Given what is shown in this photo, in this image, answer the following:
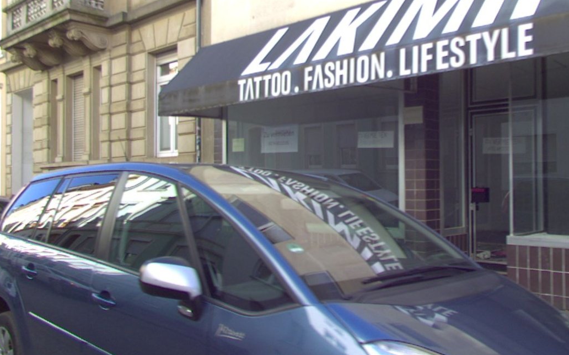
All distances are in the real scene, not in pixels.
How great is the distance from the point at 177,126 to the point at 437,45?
6.12m

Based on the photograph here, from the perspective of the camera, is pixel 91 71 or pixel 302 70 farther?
pixel 91 71

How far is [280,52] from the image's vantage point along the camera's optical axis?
716 centimetres

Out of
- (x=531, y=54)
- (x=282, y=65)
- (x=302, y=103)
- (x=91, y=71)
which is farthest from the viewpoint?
(x=91, y=71)

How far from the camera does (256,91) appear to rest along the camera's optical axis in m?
7.12

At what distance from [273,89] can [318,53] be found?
0.75m

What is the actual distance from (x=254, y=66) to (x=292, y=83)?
0.87 metres

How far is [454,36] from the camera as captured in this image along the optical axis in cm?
503

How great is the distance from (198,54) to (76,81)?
5856 mm

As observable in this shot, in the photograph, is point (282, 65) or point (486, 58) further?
point (282, 65)

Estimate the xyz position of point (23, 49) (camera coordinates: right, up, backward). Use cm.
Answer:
(-627, 301, -1384)

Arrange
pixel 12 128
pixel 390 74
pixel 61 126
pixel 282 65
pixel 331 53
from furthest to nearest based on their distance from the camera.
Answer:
pixel 12 128 > pixel 61 126 > pixel 282 65 > pixel 331 53 > pixel 390 74

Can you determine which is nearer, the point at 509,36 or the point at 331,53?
the point at 509,36

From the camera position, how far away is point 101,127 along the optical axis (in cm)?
1227

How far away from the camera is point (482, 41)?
491 cm

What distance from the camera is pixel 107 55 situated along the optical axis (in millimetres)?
11998

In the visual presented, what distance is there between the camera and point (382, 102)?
40.6ft

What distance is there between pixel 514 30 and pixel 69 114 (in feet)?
37.7

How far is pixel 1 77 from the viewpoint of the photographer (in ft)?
56.0

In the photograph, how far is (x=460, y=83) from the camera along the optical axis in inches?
293

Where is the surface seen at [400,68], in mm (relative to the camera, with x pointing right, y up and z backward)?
(1191, 1087, -5561)

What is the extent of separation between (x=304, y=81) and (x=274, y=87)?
54 centimetres

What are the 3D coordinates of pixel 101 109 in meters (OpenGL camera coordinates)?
(-3.88, 1.43, -12.10)
